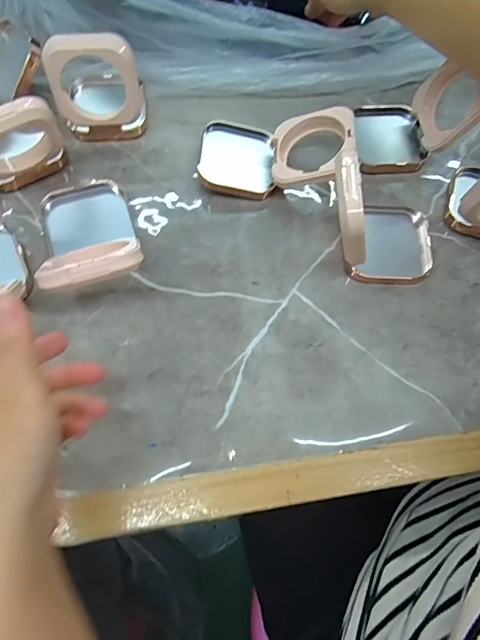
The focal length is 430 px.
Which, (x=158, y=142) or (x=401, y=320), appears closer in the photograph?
(x=401, y=320)

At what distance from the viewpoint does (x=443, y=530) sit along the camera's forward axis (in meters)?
0.325

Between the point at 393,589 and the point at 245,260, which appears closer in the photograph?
the point at 393,589

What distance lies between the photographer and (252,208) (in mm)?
411

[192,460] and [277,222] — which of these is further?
[277,222]

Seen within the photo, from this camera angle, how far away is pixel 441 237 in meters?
0.404

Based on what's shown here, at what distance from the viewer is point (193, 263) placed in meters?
0.389

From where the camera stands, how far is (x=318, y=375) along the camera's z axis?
1.162 ft

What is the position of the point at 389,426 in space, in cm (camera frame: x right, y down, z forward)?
(11.8, 8.4, 33.9)

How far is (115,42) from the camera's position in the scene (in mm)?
361

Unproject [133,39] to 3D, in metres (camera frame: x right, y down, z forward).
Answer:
(-0.108, -0.285, 0.436)

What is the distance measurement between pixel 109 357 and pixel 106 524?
125 mm

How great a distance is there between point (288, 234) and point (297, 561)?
0.964 ft

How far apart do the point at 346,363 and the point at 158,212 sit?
219 mm

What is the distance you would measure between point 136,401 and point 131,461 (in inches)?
1.77

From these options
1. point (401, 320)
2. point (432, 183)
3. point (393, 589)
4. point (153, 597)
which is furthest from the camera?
point (153, 597)

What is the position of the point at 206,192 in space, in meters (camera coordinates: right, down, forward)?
(-0.032, -0.123, 0.414)

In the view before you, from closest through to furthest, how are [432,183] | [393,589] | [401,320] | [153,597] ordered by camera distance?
[393,589] < [401,320] < [432,183] < [153,597]

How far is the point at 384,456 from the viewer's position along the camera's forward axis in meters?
0.308

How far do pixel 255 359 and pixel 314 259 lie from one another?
0.365 ft

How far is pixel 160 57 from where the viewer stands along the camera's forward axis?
17.45 inches

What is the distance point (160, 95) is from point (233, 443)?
0.367 m

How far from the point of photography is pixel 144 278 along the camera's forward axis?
0.381m
